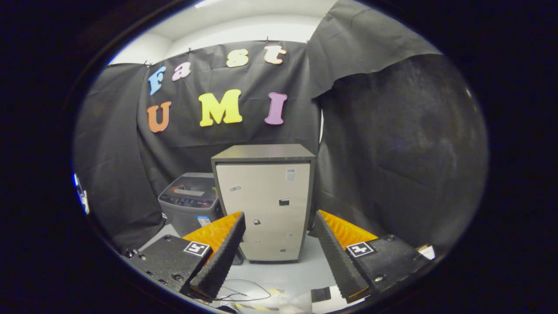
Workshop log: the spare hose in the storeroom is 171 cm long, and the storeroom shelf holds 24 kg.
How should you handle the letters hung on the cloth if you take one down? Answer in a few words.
Grip it lightly and avoid pulling the cloth.
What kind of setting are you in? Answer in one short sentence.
You are in an indoor space hung with black cloth.
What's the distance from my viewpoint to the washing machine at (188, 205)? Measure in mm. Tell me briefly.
Around 534 mm.
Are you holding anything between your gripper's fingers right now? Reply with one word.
No
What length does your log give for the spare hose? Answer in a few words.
171 cm
